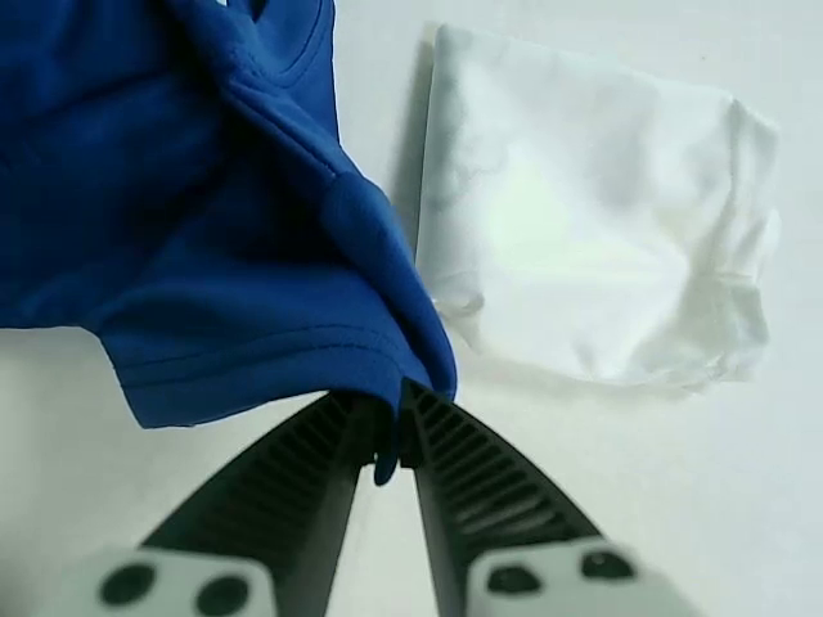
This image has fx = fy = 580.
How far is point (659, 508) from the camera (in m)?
0.265
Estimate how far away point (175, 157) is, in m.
0.182
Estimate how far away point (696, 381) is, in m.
0.242
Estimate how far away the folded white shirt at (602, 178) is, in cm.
24.4
